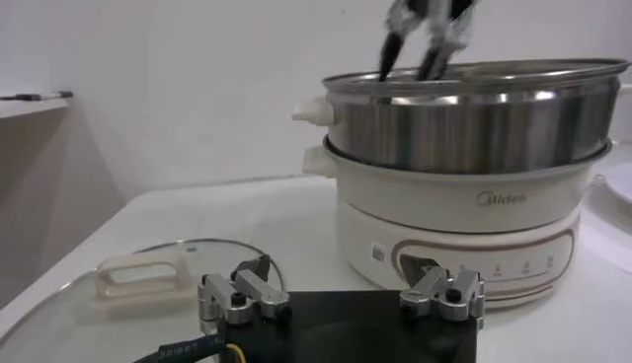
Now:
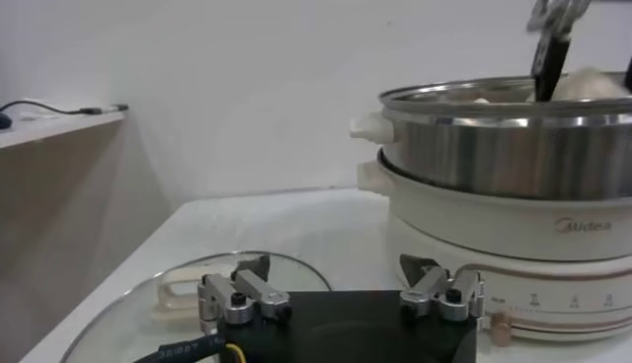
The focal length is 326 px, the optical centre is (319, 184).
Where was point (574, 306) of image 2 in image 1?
[497, 274]
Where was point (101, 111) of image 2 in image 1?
[40, 98]
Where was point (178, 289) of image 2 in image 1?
[118, 276]
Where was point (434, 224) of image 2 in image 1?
[377, 203]
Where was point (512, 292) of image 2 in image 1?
[447, 266]
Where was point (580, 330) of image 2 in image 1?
[507, 299]
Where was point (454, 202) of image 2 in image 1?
[393, 181]
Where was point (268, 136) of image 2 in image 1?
[224, 125]
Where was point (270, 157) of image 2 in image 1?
[227, 146]
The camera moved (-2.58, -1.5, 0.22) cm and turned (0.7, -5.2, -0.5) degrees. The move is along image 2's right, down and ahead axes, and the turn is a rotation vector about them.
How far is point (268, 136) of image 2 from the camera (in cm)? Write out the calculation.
Match in image 1: (224, 125)
Lens distortion: small
Corrected for the turn = (224, 125) rotated by (-0.7, 5.2, 0.5) degrees = (256, 130)
Disparity in x = 256 - 268 = -12 px
Pixels from centre = 256 - 319 = -63 px
Depth = (focal length · move right - pixels from centre · move ahead) / disparity = (326 · (-2.58) - (-63) · 0.22) / (-12) = (-841.08 - (-13.86)) / (-12) = -827.22 / (-12) = 68.9 cm
